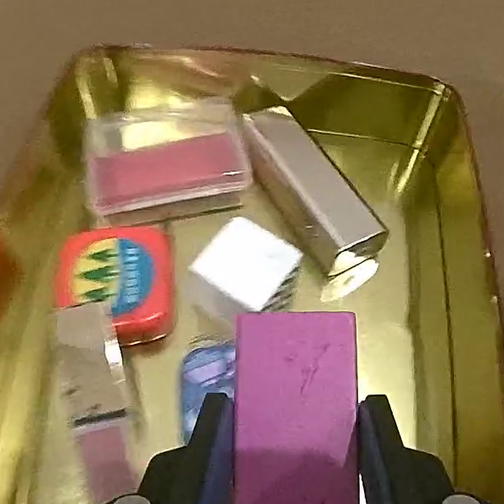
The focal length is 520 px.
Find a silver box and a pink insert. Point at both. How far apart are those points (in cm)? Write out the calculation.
Silver box: pixel (314, 193), depth ≈ 20.7 cm
Pink insert: pixel (167, 165), depth ≈ 21.1 cm
Gap across the image ≈ 6.3 cm
Depth gap = 21.1 − 20.7 = 0.4 cm
Distance = √(gap across the image² + depth gap²) = √(6.3² + 0.4²) = 6.3 cm
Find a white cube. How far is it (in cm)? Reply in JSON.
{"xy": [243, 272], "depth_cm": 18.7}
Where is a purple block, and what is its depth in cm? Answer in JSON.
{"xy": [294, 430], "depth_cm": 11.5}
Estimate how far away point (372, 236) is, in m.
0.202
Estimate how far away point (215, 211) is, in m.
0.218
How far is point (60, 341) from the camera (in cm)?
17.5
